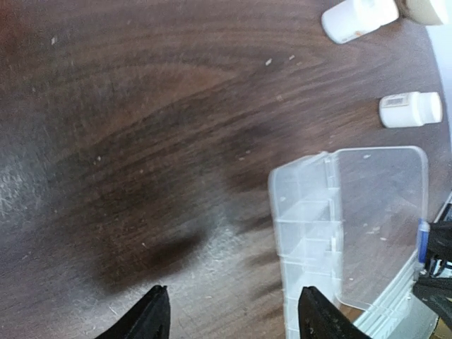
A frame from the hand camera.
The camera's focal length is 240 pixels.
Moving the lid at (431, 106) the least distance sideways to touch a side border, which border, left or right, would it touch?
right
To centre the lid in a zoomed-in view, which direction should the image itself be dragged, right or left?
left
